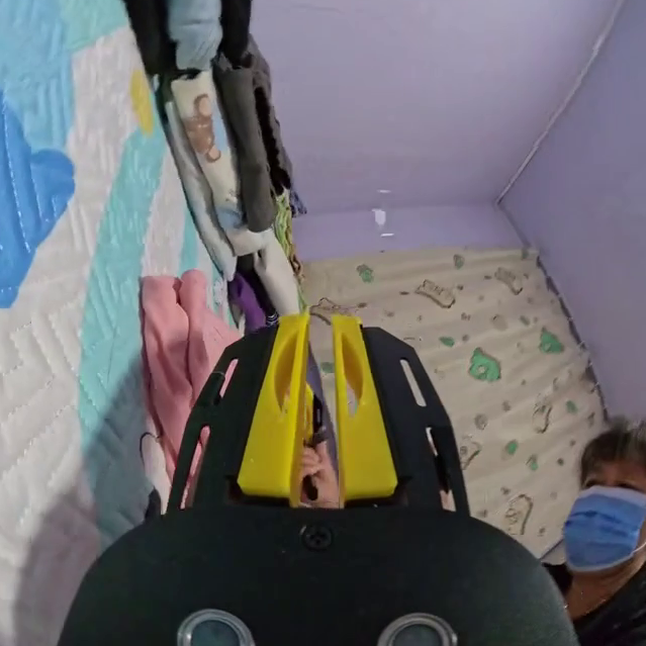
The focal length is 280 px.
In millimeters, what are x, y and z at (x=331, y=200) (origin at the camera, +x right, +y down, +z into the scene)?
(62, -947, 2106)

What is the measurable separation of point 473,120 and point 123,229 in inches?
89.79

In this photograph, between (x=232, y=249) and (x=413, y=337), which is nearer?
(x=232, y=249)

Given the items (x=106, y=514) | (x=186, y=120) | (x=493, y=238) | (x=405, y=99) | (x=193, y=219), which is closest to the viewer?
(x=106, y=514)

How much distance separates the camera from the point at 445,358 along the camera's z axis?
1706 mm

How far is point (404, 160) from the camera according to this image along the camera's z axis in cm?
185.3

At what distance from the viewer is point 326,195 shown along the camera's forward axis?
2.050 meters

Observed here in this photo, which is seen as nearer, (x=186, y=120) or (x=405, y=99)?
(x=186, y=120)

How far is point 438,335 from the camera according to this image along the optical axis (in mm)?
1771

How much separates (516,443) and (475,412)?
37.1 centimetres

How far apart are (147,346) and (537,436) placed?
2155 millimetres

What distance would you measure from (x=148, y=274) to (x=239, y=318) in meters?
0.534

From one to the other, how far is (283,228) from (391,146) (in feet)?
3.395

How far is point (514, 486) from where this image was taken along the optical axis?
54.61 inches

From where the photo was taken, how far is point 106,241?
19.0 cm

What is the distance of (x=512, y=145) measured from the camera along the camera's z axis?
5.834 feet

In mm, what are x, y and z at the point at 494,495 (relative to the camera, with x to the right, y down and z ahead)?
(1044, 1058, 1374)

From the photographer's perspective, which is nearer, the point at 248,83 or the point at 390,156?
the point at 248,83

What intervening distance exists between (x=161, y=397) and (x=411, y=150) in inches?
85.36

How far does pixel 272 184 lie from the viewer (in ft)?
1.886

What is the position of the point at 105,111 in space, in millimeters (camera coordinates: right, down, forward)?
(-196, -187, 167)

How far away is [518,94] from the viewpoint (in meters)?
1.341

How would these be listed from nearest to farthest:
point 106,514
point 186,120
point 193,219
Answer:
point 106,514 → point 186,120 → point 193,219
